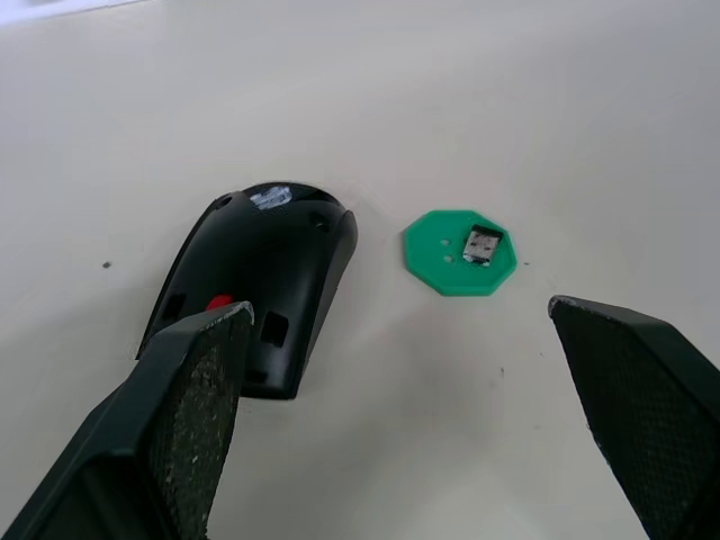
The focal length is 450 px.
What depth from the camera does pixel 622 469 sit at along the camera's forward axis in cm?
7.7

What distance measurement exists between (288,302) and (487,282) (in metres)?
0.08

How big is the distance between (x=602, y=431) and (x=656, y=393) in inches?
0.77

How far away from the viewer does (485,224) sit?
0.20 meters

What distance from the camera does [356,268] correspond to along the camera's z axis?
0.19m

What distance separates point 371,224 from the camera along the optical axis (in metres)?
0.21

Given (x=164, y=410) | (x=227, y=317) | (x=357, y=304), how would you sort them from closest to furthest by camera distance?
1. (x=164, y=410)
2. (x=227, y=317)
3. (x=357, y=304)

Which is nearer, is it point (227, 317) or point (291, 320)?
point (227, 317)

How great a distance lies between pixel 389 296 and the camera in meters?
0.18

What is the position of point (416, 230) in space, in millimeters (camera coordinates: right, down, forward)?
(25, -18, 199)

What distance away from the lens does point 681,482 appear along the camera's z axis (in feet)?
0.20

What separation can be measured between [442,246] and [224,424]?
5.23 inches

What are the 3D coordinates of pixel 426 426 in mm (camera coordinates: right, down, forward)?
(20, 49, 138)

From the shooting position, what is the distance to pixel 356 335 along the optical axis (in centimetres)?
16.9

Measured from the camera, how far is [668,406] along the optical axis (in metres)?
0.06

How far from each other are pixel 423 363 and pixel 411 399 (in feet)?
0.05

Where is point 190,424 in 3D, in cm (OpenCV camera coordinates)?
(-2.6, 2.3, 6.7)

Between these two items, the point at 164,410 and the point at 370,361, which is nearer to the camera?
the point at 164,410

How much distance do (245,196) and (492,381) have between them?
0.12 metres

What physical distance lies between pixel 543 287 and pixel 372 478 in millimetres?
106

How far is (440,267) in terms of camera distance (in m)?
0.19

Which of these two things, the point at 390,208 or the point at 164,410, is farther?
the point at 390,208

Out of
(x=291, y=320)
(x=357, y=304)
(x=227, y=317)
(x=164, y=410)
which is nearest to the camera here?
(x=164, y=410)
